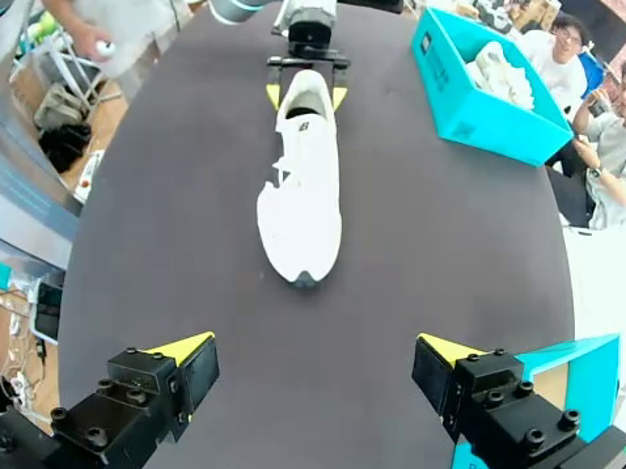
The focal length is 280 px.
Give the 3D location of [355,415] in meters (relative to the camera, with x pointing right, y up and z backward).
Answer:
(0.055, -0.237, -0.301)

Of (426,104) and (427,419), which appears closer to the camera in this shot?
(427,419)

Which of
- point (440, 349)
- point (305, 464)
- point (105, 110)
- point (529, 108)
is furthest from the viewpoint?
point (105, 110)

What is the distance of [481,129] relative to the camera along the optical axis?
0.42 metres

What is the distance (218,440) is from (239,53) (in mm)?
736

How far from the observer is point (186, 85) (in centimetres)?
47.4

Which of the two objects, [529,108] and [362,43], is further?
[362,43]

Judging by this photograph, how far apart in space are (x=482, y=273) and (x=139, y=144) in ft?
2.09

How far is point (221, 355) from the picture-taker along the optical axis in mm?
317

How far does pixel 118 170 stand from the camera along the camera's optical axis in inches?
15.56

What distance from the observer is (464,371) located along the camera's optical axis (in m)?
0.07

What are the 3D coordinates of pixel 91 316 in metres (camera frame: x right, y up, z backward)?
(-0.342, -0.124, -0.308)

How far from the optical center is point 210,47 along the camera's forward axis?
1.734 feet

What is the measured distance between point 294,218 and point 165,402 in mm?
265

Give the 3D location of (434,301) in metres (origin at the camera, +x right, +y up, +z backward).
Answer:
(0.175, -0.097, -0.363)

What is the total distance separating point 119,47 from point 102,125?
3.736 feet

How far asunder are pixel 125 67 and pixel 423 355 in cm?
101.8

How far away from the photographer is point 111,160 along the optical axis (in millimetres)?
402

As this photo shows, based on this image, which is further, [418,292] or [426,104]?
[426,104]

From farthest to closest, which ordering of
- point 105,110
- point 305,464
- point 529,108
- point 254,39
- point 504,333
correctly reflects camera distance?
1. point 105,110
2. point 254,39
3. point 529,108
4. point 504,333
5. point 305,464

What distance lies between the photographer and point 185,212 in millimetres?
379

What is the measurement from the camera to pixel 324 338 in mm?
336

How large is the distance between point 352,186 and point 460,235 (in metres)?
0.19
